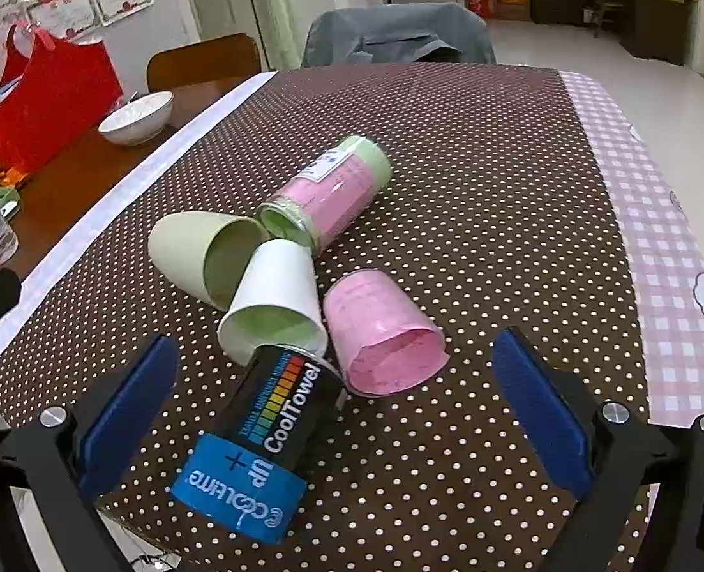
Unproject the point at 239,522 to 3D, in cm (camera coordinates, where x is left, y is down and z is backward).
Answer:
(5.2, 11.7, -16.2)

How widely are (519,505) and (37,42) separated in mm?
1135

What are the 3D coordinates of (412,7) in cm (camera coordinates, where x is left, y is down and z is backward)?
(-16.5, -69.3, -81.1)

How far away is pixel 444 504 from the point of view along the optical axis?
20.2 centimetres

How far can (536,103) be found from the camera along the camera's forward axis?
19.89 inches

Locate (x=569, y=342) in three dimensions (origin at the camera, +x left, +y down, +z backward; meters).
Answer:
(-0.158, 0.047, -0.256)

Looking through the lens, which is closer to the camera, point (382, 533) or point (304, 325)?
point (382, 533)

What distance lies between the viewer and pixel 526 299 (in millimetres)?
290

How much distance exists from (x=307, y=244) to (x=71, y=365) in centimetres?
25.5

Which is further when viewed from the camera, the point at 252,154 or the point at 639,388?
the point at 252,154

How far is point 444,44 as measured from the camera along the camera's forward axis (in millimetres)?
796

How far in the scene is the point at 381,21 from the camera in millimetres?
847

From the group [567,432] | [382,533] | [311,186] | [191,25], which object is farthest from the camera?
[191,25]

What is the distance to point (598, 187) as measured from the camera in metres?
0.354

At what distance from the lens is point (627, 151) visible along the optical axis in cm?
39.5

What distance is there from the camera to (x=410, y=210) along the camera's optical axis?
1.247 feet

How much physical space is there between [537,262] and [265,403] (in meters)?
0.245

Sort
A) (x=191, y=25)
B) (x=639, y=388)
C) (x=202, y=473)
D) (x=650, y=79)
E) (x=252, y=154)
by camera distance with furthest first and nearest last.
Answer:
(x=650, y=79) → (x=191, y=25) → (x=252, y=154) → (x=639, y=388) → (x=202, y=473)

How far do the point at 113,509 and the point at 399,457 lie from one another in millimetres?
202

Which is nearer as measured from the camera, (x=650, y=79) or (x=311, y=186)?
(x=311, y=186)

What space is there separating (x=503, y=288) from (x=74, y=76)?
1.050 meters

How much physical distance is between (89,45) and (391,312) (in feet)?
3.456

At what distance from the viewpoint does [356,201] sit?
13.64 inches
